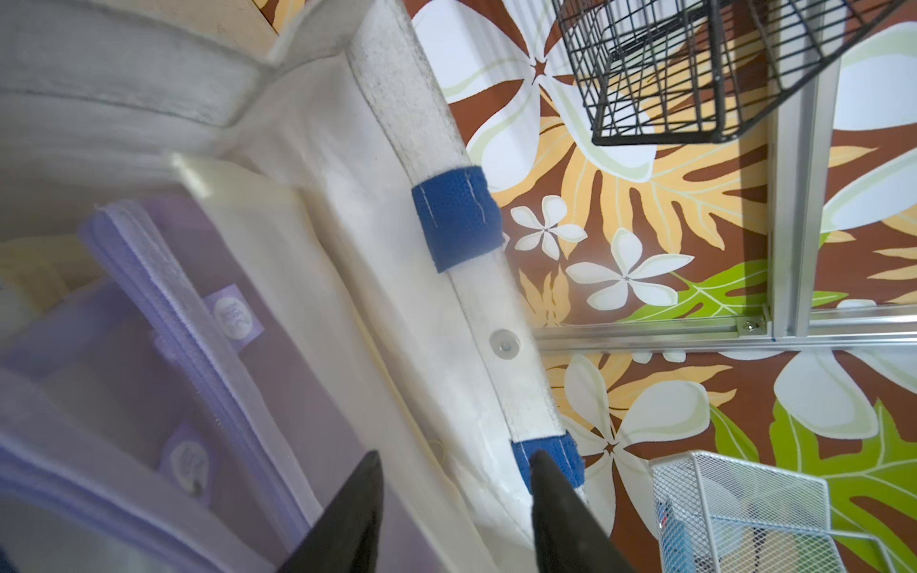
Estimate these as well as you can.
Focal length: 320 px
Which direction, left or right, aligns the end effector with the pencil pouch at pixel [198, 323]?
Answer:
left
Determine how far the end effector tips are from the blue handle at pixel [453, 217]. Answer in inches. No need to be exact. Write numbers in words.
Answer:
four inches
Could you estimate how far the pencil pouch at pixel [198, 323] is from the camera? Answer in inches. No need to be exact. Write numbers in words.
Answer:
four inches
